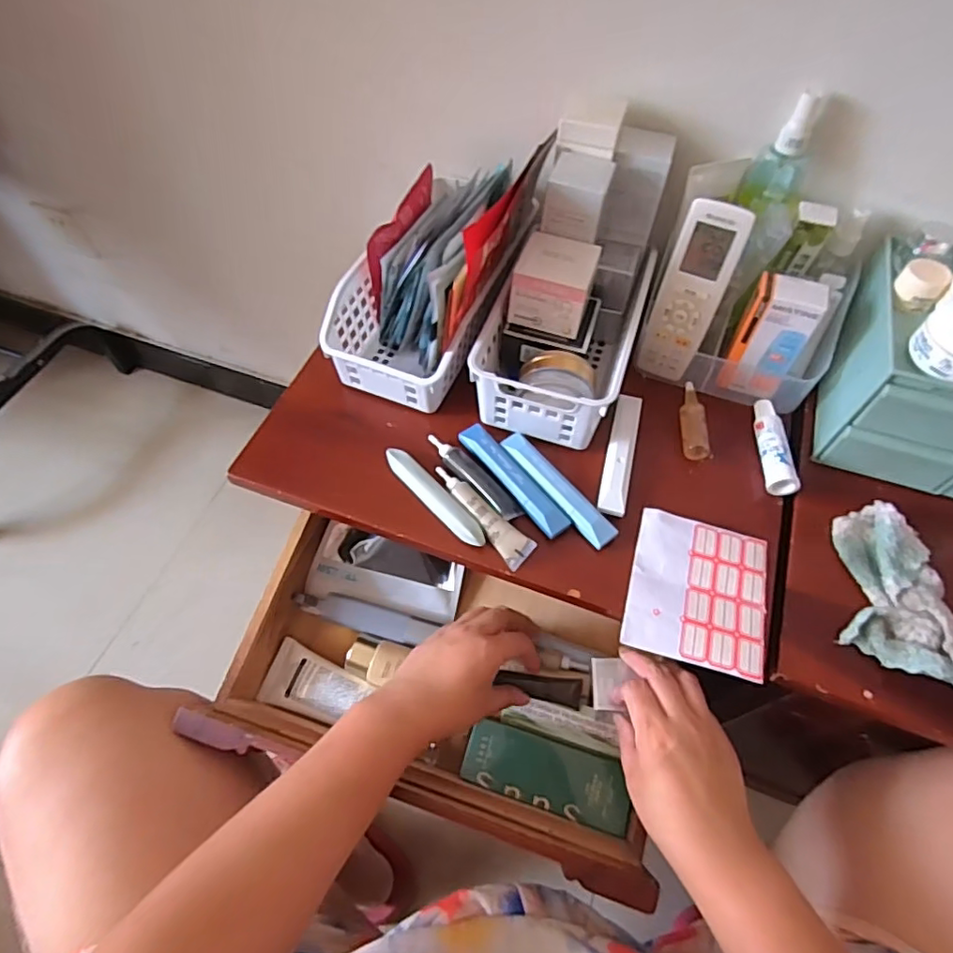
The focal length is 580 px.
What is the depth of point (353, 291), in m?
0.47
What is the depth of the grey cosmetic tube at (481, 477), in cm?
50.2
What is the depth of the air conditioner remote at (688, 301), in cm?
52.5
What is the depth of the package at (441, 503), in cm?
49.6
